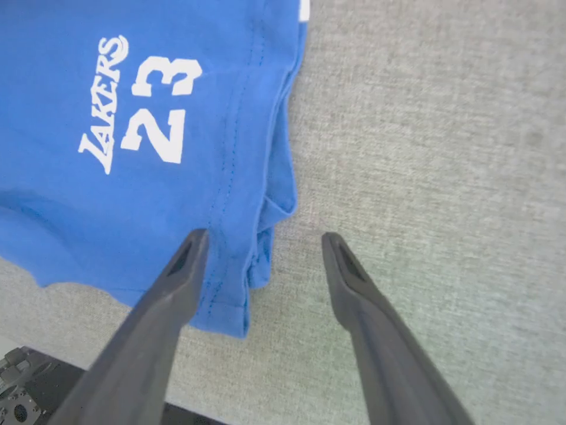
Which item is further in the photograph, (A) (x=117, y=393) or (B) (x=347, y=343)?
(B) (x=347, y=343)

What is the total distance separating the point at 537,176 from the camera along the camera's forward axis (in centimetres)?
10.2

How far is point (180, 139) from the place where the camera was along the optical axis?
0.112 metres

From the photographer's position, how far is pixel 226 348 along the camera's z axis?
12.2 cm

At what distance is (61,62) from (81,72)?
0.013 metres

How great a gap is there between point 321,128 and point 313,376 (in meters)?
0.097

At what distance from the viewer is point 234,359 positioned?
0.402 feet

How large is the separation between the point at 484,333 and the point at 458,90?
0.084 metres

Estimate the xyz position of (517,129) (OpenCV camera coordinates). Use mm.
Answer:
(77, -27, 102)

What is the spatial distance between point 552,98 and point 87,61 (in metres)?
0.178

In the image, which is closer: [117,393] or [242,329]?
[117,393]

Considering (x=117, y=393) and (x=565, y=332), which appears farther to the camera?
(x=565, y=332)

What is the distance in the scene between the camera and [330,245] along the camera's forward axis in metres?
0.098

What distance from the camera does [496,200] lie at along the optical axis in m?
0.104

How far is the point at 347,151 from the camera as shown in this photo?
4.32 inches

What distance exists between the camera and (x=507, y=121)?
10.2 cm

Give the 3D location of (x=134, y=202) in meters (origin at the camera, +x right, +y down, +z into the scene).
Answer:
(-0.062, -0.004, 0.117)

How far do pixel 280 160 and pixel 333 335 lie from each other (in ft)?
0.228

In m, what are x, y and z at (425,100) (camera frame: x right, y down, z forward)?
(0.049, -0.039, 0.106)

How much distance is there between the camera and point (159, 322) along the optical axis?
6.8cm

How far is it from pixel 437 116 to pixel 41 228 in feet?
0.556
